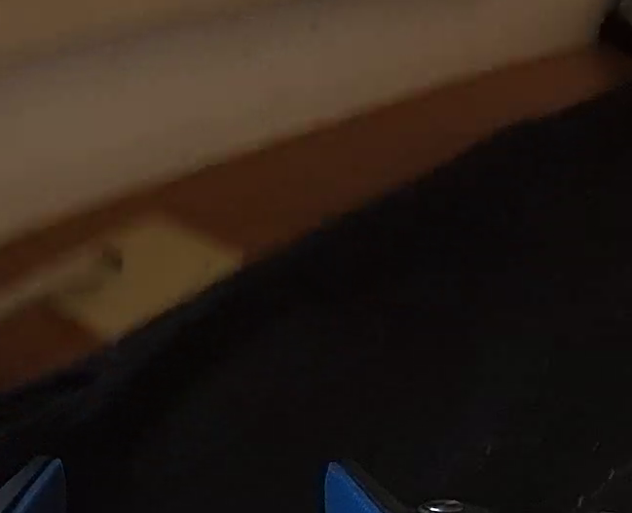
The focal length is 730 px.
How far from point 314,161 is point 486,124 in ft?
0.446

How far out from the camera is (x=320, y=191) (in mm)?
346

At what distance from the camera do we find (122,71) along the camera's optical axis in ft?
1.005

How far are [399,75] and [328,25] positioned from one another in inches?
3.24

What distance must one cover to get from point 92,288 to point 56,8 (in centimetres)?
10.4

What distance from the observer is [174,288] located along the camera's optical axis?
0.265 metres

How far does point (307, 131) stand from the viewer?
0.410 meters

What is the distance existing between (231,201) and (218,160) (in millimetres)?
47

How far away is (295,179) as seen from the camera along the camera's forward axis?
0.356 m

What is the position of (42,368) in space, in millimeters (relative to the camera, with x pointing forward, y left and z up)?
(220, 87, -36)

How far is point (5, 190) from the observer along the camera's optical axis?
0.282m

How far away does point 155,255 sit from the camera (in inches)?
11.21

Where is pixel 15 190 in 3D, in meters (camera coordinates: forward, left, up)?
(0.286, 0.125, 0.029)

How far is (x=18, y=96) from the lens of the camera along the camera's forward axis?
0.272 meters

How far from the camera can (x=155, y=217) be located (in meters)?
0.312

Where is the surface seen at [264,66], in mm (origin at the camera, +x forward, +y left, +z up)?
(373, 25, 99)

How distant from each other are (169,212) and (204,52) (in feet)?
0.273

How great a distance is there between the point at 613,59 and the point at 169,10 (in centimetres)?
51.4
